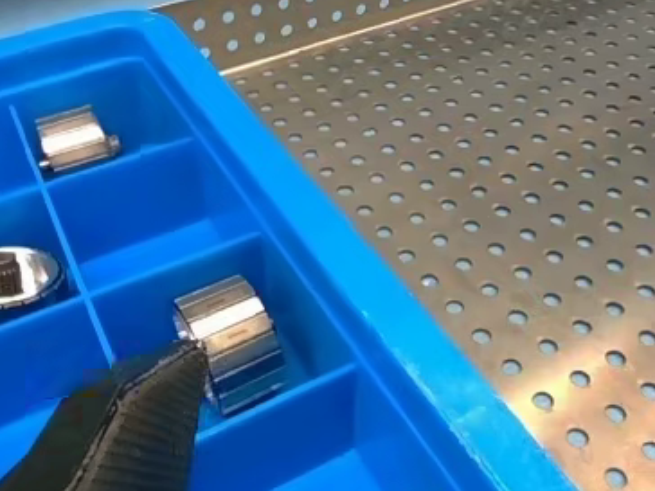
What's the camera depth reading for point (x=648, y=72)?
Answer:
Close to 36.5 cm.
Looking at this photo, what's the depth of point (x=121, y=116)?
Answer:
Roughly 28.3 cm.
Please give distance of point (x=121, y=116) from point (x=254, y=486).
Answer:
Around 16.2 cm, point to point.
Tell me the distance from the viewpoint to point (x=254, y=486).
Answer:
I'd estimate 18.6 cm.
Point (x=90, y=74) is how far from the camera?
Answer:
The camera is 26.5 cm from point (x=90, y=74).
